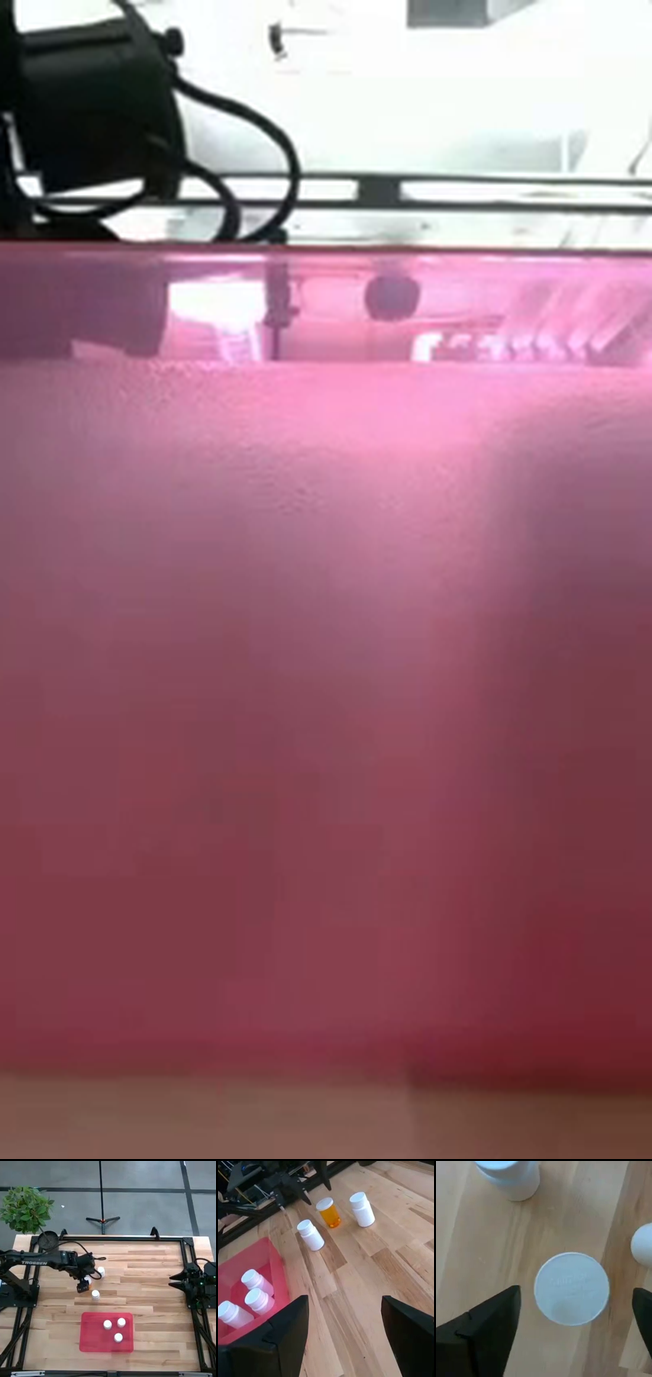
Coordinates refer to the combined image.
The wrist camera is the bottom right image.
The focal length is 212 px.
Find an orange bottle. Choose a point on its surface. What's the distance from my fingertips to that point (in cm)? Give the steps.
Where the fingertips would meet: pixel (580, 1298), depth ~ 11.0 cm
Orange bottle: pixel (571, 1288), depth ~ 12.5 cm
Ahead = object depth - fingertip depth = 12.5 - 11.0 = 1.5 cm
Right of the fingertips ~ -0.4 cm
Down from the fingertips ~ -0.3 cm
Straight-line distance = sqrt(ahead**2 + right**2 + down**2) = sqrt(1.5**2 + (-0.4)**2 + (-0.3)**2) = 1.6 cm
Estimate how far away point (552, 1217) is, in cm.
18.7
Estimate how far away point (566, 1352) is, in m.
0.19
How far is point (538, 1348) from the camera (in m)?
0.19
